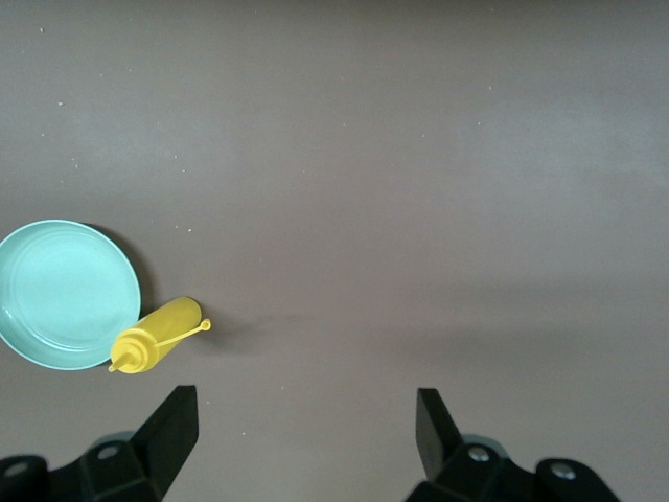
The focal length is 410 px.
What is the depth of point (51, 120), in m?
0.510
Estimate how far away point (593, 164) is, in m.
0.525
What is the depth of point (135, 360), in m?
0.396
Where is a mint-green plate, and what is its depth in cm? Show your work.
Pixel: (70, 297)
Edge pixels: (70, 222), (70, 369)
Size in the image = 369 - 222 = 147 px
Physical size ~ 19.5 cm
Distance from the camera = focal length * physical size / size in the image = 410 * 19.5 / 147 = 54.4 cm
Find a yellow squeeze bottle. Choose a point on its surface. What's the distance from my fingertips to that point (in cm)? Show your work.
Where the fingertips would meet: at (310, 400), depth ~ 16.4 cm
Yellow squeeze bottle: at (138, 349), depth ~ 39.6 cm
Ahead = object depth - fingertip depth = 39.6 - 16.4 = 23.2 cm
Right of the fingertips ~ -18.5 cm
Down from the fingertips ~ 3.6 cm
Straight-line distance = sqrt(ahead**2 + right**2 + down**2) = sqrt(23.2**2 + (-18.5)**2 + 3.6**2) = 29.9 cm
